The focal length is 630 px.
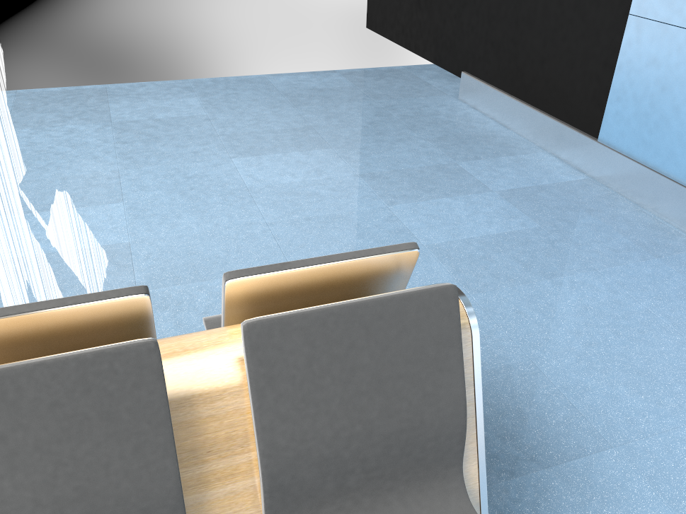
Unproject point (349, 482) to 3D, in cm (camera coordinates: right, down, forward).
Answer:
(1, 51, 142)

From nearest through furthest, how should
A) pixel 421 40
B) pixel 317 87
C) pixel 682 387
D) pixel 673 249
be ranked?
pixel 682 387 → pixel 673 249 → pixel 317 87 → pixel 421 40

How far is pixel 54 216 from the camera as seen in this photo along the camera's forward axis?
235 cm

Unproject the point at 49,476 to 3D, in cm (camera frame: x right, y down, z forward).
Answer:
(-55, 41, 117)

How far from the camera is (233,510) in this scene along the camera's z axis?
1.39 m

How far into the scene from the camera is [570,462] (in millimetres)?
2122

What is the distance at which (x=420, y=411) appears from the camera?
142 cm

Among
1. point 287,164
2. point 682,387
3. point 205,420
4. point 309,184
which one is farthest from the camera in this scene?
point 287,164

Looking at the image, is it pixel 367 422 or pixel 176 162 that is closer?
pixel 367 422

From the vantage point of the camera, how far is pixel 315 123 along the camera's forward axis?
500cm

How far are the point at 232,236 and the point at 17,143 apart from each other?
4.61ft

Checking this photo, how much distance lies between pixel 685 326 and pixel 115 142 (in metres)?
3.77

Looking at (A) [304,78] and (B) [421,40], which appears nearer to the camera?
(A) [304,78]

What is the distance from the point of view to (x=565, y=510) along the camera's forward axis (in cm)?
196

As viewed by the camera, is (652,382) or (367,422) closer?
(367,422)

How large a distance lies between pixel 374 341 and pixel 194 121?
3.99 metres

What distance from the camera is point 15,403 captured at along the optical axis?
1.14 m

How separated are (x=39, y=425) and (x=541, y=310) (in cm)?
226

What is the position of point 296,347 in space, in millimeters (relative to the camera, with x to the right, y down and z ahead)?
(-95, 188, 1302)

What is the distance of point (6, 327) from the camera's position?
1.29 m

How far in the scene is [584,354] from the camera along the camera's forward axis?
2616 mm

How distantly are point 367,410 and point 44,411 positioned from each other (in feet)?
2.11

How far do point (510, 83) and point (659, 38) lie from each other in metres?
2.01
